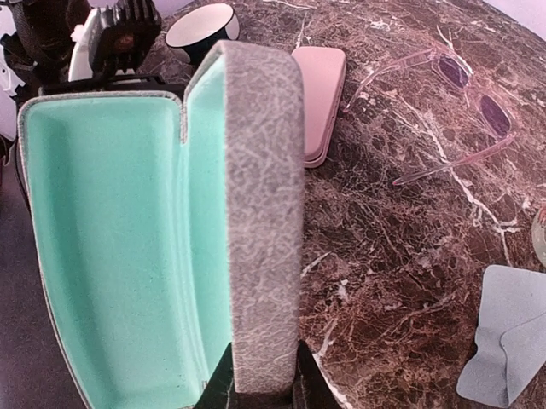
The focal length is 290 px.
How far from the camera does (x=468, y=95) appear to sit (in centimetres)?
28.1

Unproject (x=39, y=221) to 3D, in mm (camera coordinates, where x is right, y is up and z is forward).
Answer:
(-87, -6, 90)

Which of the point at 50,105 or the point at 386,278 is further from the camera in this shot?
the point at 386,278

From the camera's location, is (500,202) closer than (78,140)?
No

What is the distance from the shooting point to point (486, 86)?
0.28 metres

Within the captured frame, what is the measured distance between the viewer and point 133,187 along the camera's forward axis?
0.363ft

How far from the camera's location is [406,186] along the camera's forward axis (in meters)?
0.27

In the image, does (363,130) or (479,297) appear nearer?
(479,297)

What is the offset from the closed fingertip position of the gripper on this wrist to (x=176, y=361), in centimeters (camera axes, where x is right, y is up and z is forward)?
(-4.4, -2.6, 3.3)

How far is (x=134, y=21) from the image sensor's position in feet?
0.40

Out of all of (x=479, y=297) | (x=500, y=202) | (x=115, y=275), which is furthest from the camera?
(x=500, y=202)

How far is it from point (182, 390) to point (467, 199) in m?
0.29

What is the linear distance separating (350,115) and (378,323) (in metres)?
0.22

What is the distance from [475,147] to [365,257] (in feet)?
0.58

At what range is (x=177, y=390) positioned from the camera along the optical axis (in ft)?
0.41

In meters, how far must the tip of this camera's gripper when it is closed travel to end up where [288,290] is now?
0.05

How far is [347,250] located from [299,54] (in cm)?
24.2

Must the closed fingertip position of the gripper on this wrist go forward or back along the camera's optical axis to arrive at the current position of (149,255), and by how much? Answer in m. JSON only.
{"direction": "forward", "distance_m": 0.024}

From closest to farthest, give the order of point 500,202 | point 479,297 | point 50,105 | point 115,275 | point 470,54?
point 50,105
point 115,275
point 479,297
point 500,202
point 470,54

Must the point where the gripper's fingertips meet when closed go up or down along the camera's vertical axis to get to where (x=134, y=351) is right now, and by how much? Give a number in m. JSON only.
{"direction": "down", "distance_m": 0.017}

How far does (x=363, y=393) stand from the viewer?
0.673ft

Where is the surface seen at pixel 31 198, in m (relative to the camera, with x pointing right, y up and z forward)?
(-0.089, 0.003, 0.087)

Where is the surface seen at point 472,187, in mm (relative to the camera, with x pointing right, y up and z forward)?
(209, 17, 244)

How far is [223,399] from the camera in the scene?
0.06 meters

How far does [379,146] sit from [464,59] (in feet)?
0.68

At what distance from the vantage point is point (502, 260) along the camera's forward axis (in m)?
0.21

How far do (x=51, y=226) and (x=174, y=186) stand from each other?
5.4cm
